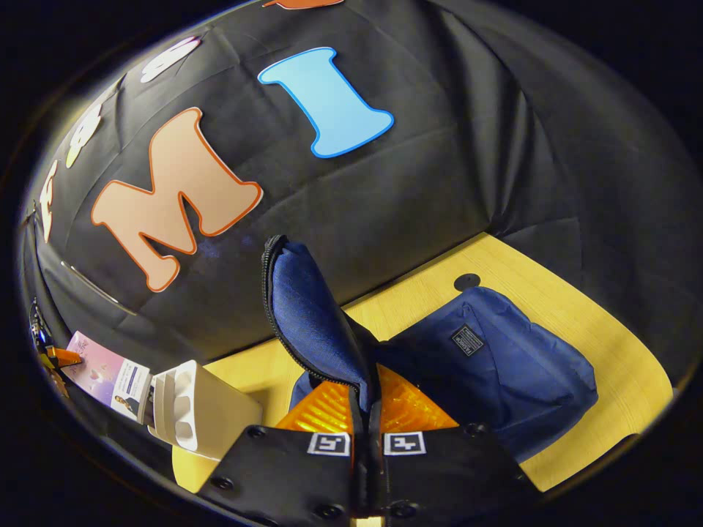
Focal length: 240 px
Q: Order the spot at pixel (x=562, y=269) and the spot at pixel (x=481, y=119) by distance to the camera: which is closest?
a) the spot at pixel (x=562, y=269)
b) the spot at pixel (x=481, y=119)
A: b) the spot at pixel (x=481, y=119)
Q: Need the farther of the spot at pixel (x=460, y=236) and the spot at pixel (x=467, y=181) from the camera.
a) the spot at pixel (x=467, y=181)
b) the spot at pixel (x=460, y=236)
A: b) the spot at pixel (x=460, y=236)
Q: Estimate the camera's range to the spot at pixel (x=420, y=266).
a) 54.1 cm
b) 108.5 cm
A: a) 54.1 cm
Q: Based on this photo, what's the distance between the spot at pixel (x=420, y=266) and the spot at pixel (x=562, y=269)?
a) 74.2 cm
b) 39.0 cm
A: b) 39.0 cm
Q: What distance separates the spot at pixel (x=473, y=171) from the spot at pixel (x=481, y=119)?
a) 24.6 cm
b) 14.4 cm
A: b) 14.4 cm
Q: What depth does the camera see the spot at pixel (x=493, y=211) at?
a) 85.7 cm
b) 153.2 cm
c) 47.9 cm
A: c) 47.9 cm
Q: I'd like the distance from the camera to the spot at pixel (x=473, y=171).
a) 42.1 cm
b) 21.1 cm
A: a) 42.1 cm
